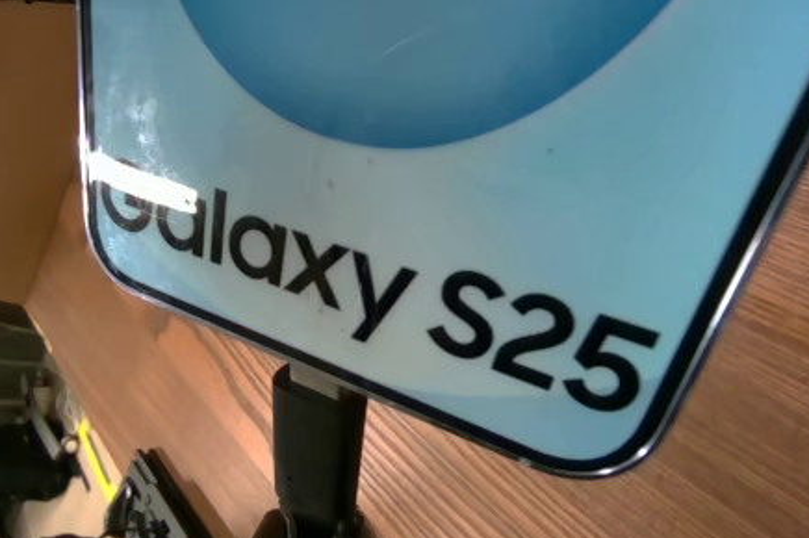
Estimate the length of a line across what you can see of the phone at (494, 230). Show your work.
Physical size: about 6.9 cm
Edge pixels: (88, 230), (769, 230)
Apparent size = 769 - 88 = 681 px
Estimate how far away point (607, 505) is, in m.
0.307
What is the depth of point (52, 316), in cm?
79.2
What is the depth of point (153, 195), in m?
0.067
